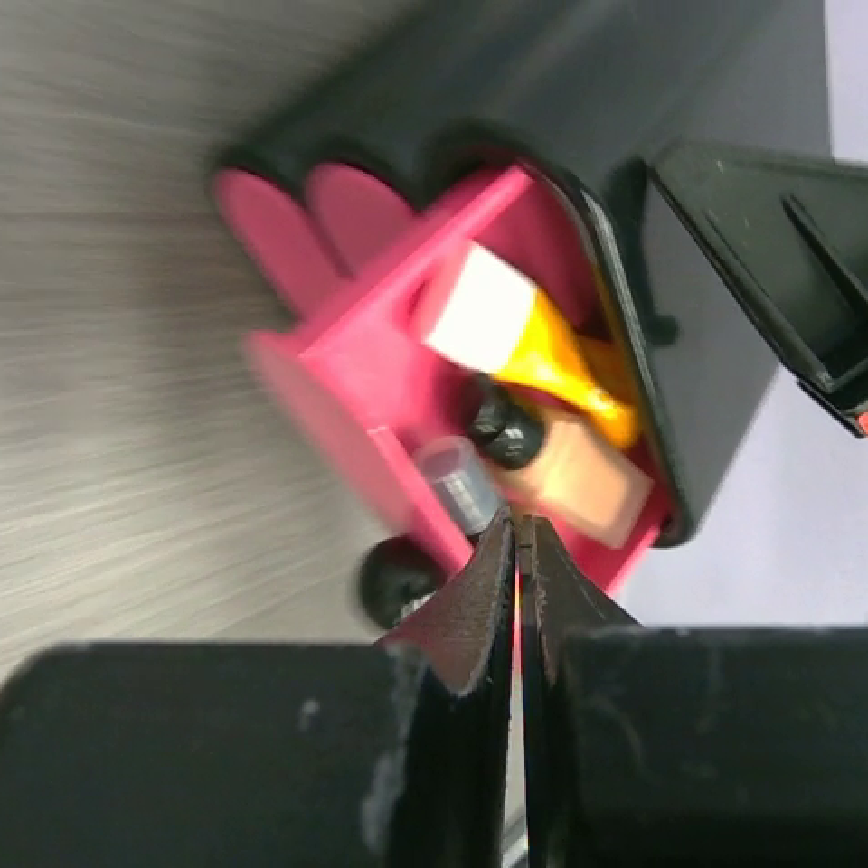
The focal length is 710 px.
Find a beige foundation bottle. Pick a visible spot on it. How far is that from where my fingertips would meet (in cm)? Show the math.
Where the fingertips would meet: at (522, 525), depth ≈ 14.9 cm
Beige foundation bottle: at (550, 460), depth ≈ 24.5 cm
Ahead = object depth - fingertip depth = 24.5 - 14.9 = 9.6 cm
Right of the fingertips ≈ 0.7 cm
Down from the fingertips ≈ -1.1 cm
Straight-line distance = √(ahead² + right² + down²) = √(9.6² + 0.7² + (-1.1)²) = 9.7 cm
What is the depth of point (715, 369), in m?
0.271
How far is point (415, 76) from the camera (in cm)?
22.9
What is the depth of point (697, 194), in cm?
19.5
